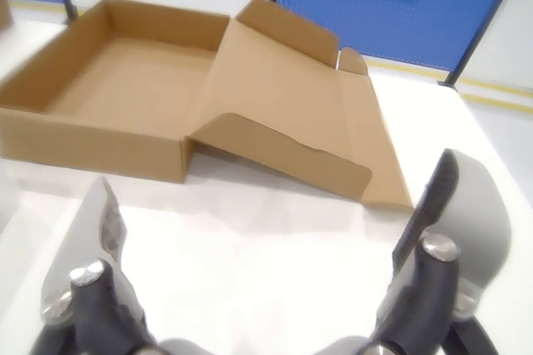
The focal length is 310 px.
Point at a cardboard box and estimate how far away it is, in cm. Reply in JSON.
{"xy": [134, 83], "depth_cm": 45.6}
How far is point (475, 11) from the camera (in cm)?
212.6
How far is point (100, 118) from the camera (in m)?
0.40
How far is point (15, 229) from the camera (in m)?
0.28
